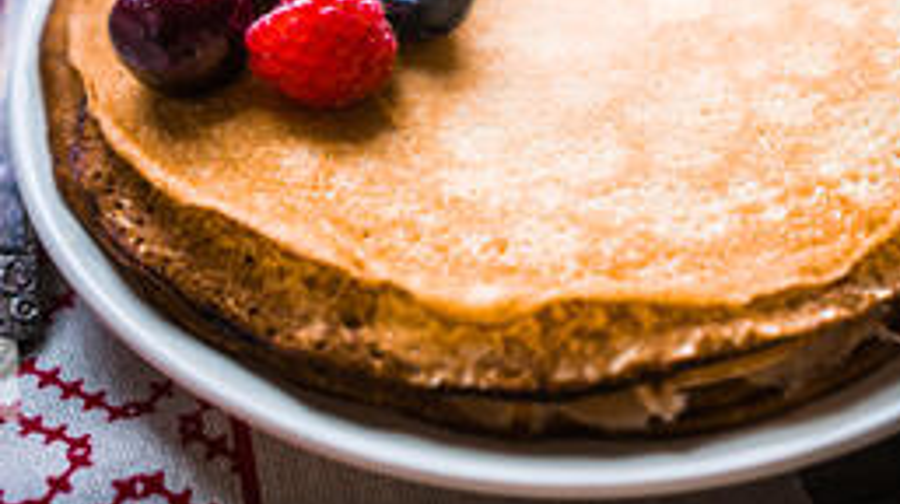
How far is the dark cherry located at (183,22) from the raspberry located at (323,40)? In centimeters, please. Roughly is fine. Just the number. Answer: 2
